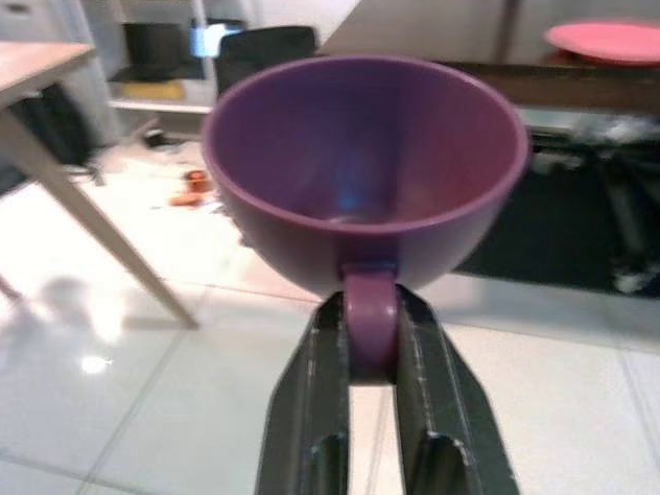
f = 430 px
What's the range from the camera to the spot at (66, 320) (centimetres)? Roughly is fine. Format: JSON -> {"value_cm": 109}
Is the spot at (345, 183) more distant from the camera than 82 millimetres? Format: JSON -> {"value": true}
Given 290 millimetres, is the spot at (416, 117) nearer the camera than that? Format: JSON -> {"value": true}
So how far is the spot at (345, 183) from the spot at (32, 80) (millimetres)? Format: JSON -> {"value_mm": 617}
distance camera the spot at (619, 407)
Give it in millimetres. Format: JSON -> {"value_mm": 851}
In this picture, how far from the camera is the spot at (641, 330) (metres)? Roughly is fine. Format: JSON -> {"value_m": 0.99}
